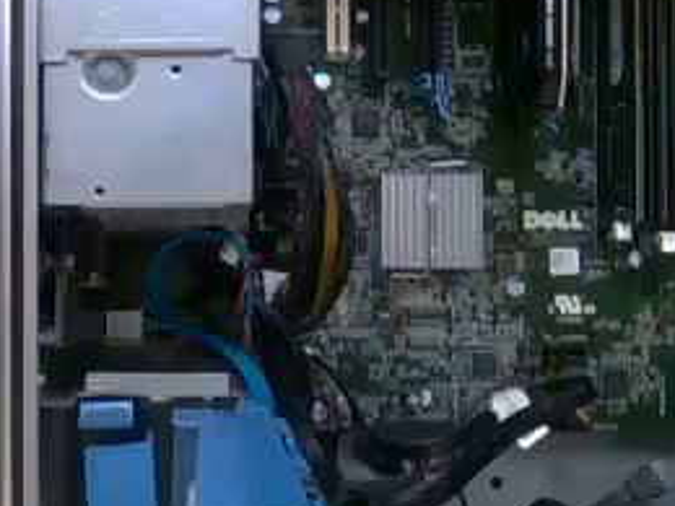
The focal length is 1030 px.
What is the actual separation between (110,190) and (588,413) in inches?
10.15

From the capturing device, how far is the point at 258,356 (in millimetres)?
369

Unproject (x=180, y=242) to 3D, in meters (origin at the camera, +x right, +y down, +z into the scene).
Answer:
(-0.057, -0.004, 0.371)

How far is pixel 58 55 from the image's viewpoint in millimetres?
299

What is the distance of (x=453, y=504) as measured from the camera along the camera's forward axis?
0.467 metres

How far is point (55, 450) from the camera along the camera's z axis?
1.076ft

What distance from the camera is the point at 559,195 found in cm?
47.1

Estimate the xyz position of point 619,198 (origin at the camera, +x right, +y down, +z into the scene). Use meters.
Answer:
(0.116, -0.022, 0.458)

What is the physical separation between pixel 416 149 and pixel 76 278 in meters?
0.183

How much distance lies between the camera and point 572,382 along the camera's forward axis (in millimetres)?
467

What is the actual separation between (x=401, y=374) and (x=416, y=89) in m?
0.124

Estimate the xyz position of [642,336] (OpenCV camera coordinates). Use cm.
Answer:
(13.1, 3.7, 47.4)

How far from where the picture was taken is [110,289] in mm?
370

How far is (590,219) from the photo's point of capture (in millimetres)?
472

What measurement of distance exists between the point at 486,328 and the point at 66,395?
0.209 meters

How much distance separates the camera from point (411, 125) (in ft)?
1.516

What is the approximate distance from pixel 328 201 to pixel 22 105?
4.76 inches
